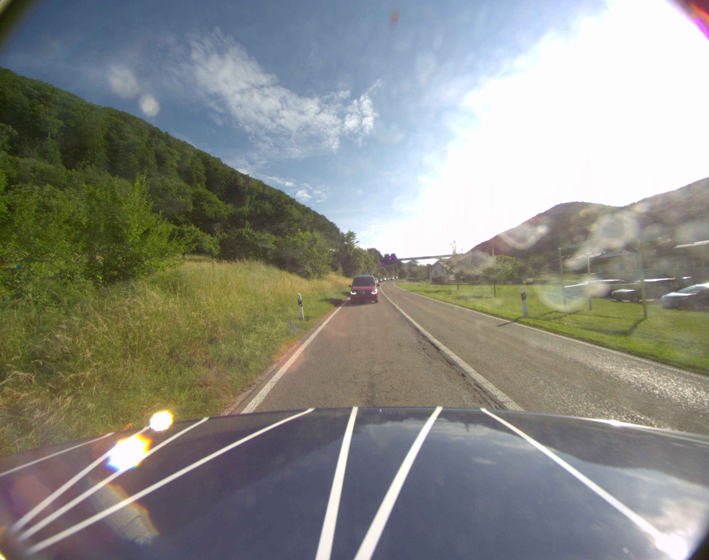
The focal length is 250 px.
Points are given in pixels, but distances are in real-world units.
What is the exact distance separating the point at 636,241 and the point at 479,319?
8241mm

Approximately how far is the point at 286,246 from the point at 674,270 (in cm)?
4696

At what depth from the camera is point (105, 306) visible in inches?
256

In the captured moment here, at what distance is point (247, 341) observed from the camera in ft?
20.0

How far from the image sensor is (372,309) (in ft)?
43.1

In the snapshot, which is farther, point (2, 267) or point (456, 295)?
point (456, 295)

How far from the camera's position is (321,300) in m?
15.5

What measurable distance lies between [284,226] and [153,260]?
241 feet

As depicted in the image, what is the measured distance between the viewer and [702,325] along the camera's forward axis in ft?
33.7

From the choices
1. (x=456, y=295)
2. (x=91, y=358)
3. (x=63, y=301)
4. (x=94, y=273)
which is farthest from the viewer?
(x=456, y=295)

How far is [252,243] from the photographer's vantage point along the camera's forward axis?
41878 millimetres

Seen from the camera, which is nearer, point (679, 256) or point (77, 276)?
point (77, 276)

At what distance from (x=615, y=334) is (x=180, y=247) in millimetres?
14344

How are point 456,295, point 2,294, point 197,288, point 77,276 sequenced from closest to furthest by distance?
point 2,294
point 77,276
point 197,288
point 456,295

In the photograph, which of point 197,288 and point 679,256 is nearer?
point 197,288

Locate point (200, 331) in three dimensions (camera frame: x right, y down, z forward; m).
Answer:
(-3.41, 1.07, 5.46)

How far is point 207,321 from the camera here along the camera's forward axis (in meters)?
6.20

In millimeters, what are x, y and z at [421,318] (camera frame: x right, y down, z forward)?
(2574, 1399, 9737)

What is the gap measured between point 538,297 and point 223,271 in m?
29.1

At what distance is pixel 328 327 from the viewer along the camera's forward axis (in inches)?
342

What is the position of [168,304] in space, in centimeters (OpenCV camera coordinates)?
(-536, 63, 713)

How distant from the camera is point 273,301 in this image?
458 inches

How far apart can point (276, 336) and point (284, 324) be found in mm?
1555
